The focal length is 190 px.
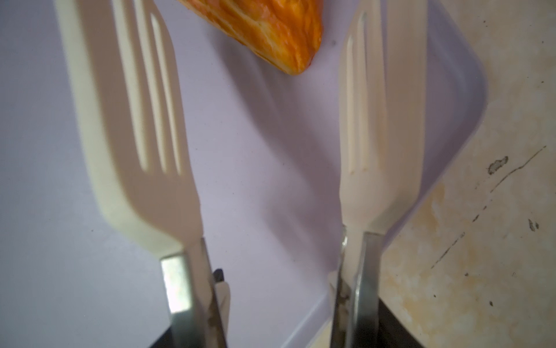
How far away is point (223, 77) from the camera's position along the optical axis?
0.120m

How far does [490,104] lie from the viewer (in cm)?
15.9

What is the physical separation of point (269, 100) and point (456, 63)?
0.456 feet

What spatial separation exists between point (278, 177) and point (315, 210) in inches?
1.41

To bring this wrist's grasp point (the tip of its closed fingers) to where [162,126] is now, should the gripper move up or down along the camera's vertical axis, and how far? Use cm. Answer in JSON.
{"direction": "up", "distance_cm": 6.2}

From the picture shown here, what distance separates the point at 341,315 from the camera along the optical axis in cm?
6.5

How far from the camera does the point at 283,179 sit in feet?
0.444

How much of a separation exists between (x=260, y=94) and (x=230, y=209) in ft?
0.241

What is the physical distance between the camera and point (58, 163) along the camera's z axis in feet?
0.375

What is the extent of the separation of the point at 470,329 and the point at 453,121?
0.193 meters

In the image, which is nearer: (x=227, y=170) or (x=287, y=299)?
(x=227, y=170)

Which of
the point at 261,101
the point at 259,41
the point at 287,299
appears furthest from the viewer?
the point at 287,299

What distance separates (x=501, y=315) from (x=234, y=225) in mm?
278

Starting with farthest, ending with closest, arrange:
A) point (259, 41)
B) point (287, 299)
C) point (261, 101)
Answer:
point (287, 299) > point (261, 101) > point (259, 41)

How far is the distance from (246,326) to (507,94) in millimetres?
272

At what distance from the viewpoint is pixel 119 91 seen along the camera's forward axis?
4.7cm

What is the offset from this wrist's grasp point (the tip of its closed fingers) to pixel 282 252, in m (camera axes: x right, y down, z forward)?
(0.002, 0.007, 0.049)

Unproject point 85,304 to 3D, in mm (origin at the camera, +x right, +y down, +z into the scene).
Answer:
(-129, 82, 128)

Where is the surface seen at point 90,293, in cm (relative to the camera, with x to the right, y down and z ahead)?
(-12.5, 7.5, 12.7)

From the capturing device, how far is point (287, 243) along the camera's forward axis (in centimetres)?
14.3

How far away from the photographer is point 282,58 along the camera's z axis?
4.18 inches

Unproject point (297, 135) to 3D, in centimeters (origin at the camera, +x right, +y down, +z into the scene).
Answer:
(1.1, -2.1, 13.2)

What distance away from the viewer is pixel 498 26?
0.493 ft

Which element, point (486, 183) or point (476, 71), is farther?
point (486, 183)

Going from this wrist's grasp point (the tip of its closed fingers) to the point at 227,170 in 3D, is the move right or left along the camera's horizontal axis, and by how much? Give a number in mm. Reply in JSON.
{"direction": "left", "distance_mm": 35}

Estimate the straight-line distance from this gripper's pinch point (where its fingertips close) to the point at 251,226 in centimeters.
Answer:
4.9
